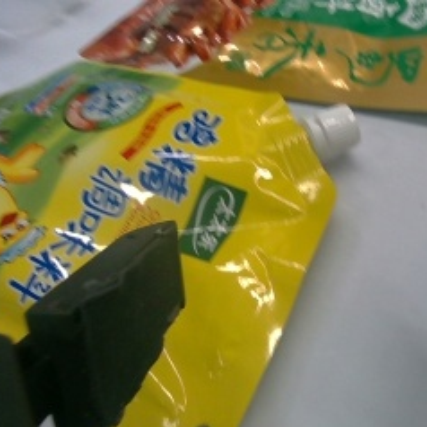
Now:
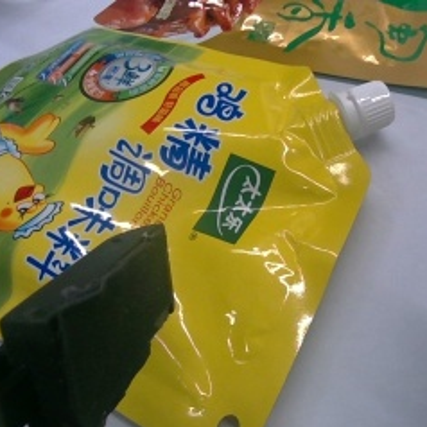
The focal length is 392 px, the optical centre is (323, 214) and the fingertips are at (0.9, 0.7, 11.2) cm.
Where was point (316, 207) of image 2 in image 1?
[286, 224]
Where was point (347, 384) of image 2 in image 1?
[316, 393]
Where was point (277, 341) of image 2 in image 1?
[248, 353]
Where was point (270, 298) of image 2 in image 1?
[242, 312]
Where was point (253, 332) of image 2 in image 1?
[226, 345]
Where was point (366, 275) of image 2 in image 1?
[336, 288]
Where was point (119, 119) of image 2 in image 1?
[100, 147]
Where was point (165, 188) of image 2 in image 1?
[145, 211]
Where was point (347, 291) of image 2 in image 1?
[317, 304]
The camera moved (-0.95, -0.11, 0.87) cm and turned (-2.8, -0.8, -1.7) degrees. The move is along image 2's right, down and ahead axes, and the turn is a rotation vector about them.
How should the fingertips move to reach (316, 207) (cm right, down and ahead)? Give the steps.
In image 1: (286, 224)
Lens distortion: small
Corrected for the turn = (286, 224) rotated by (2.8, 0.8, 1.7) degrees = (292, 204)
Shift in x = 292 - 316 = -24 px
Pixels from centre = 292 - 323 = -31 px
Depth = (focal length * move right - pixels from centre * move ahead) / shift = (392 * (-0.95) - (-31) * 0.87) / (-24) = (-372.4 - (-26.97)) / (-24) = -345.43 / (-24) = 14.4 cm
Right of the camera = (x - centre x) * depth / focal length = (316 - 323) * 14.4 / 392 = -0.3 cm
Down from the camera = (y - centre y) * depth / focal length = (207 - 214) * 14.4 / 392 = -0.3 cm
Offset = (right, down, depth) - fingertips = (-0.3, -0.3, 14.4) - (0.9, 0.7, 11.2) = (-1.2, -1.0, 3.2) cm
Between the fingers? no
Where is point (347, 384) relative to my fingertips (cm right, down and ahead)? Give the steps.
In image 1: (316, 393)
Lens distortion: small
Corrected for the turn = (316, 393) rotated by (2.8, 0.8, 1.7) degrees = (317, 370)
Shift in x = 317 - 347 = -30 px
Pixels from centre = 317 - 323 = -6 px
Depth = (focal length * move right - pixels from centre * move ahead) / shift = (392 * (-0.95) - (-6) * 0.87) / (-30) = (-372.4 - (-5.22)) / (-30) = -367.18 / (-30) = 12.2 cm
Right of the camera = (x - centre x) * depth / focal length = (347 - 323) * 12.2 / 392 = 0.7 cm
Down from the camera = (y - centre y) * depth / focal length = (384 - 214) * 12.2 / 392 = 5.3 cm
Offset = (right, down, depth) - fingertips = (0.7, 5.3, 12.2) - (0.9, 0.7, 11.2) = (-0.2, 4.6, 1.0) cm
Between the fingers? no
